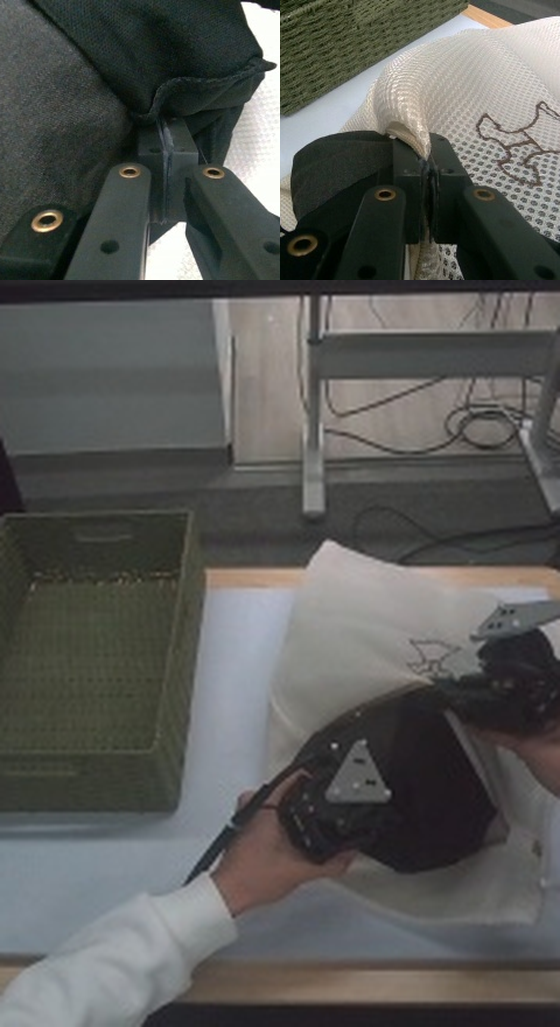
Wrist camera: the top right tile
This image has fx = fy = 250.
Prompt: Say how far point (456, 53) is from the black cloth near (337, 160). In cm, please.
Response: 14.0

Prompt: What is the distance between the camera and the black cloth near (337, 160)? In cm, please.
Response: 12.3

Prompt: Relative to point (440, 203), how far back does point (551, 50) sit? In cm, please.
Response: 19.8

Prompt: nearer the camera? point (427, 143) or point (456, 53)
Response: point (427, 143)

